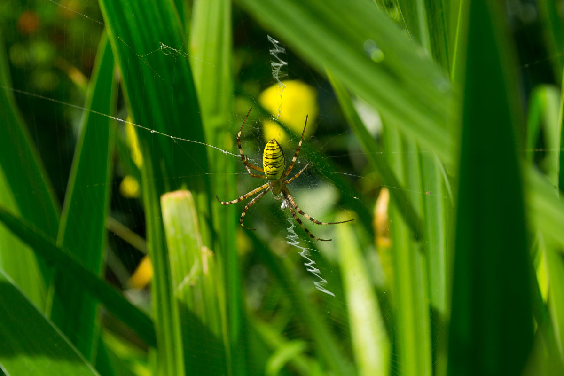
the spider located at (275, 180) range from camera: 5.0 inches
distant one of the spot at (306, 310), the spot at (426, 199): the spot at (306, 310)
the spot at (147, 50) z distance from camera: 2.7 inches
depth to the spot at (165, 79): 2.8 inches
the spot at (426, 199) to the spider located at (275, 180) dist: 2.3 inches
